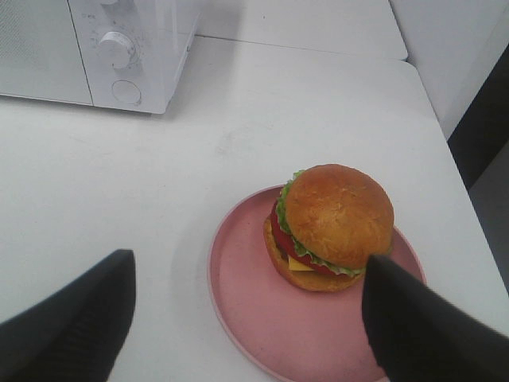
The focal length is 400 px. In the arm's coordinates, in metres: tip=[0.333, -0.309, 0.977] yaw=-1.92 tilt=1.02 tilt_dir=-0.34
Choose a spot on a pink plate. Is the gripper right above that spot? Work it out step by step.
Pink plate: at (301, 334)
Spot straight below the gripper: below the image
Offset right in the image: about 0.044 m
Offset up in the image: about 0.050 m
Image right, in the arm's axes = (cos(yaw), sin(yaw)) = (cos(-1.92), sin(-1.92)) = (-0.342, -0.940)
Image up, in the arm's axes = (-sin(yaw), cos(yaw)) = (0.940, -0.342)
Move = offset right * image right + offset up * image up = 0.044 * (-0.342, -0.940) + 0.050 * (0.940, -0.342) = (0.032, -0.058) m
New position = tip + move = (0.333, -0.309) + (0.032, -0.058) = (0.365, -0.367) m
Distance to move = sqrt(0.032^2 + (-0.058)^2) = 0.066 m
Lined up (within 0.02 m)? 0.066 >= 0.02, so no
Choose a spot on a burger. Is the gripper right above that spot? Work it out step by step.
Burger: at (331, 218)
Spot straight below the gripper: below the image
Offset right in the image: about 0.064 m
Offset up in the image: about 0.117 m
Image right, in the arm's axes = (cos(yaw), sin(yaw)) = (cos(-1.92), sin(-1.92)) = (-0.342, -0.940)
Image up, in the arm's axes = (-sin(yaw), cos(yaw)) = (0.940, -0.342)
Move = offset right * image right + offset up * image up = 0.064 * (-0.342, -0.940) + 0.117 * (0.940, -0.342) = (0.088, -0.100) m
New position = tip + move = (0.333, -0.309) + (0.088, -0.100) = (0.421, -0.409) m
Distance to move = sqrt(0.088^2 + (-0.100)^2) = 0.133 m
Lined up (within 0.02 m)? 0.133 >= 0.02, so no
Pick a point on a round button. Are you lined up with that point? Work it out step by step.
Round button: at (126, 91)
Spot straight below the gripper: below the image
Offset right in the image: about -0.154 m
Offset up in the image: about 0.339 m
Image right, in the arm's axes = (cos(yaw), sin(yaw)) = (cos(-1.92), sin(-1.92)) = (-0.342, -0.940)
Image up, in the arm's axes = (-sin(yaw), cos(yaw)) = (0.940, -0.342)
Move = offset right * image right + offset up * image up = -0.154 * (-0.342, -0.940) + 0.339 * (0.940, -0.342) = (0.371, 0.029) m
New position = tip + move = (0.333, -0.309) + (0.371, 0.029) = (0.704, -0.280) m
Distance to move = sqrt(0.371^2 + 0.029^2) = 0.372 m
Lined up (within 0.02 m)? 0.372 >= 0.02, so no
